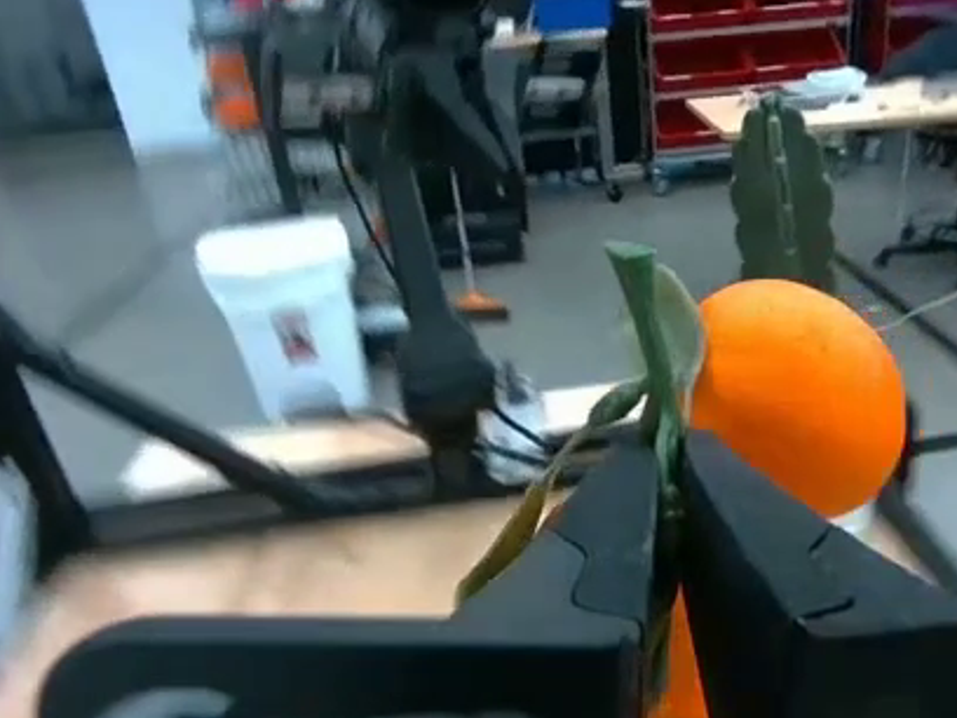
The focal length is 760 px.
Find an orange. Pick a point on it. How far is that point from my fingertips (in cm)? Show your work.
Where the fingertips would meet: at (658, 459), depth ≈ 10.9 cm
Orange: at (798, 397), depth ≈ 11.5 cm
Forward = object depth - fingertip depth = 11.5 - 10.9 = 0.6 cm
Right of the fingertips ≈ 2.2 cm
Down from the fingertips ≈ -0.8 cm
Total distance = sqrt(forward^2 + right^2 + down^2) = sqrt(0.6^2 + 2.2^2 + (-0.8)^2) = 2.4 cm
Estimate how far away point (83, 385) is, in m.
0.62
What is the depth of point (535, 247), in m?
3.85
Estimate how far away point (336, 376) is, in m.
2.49
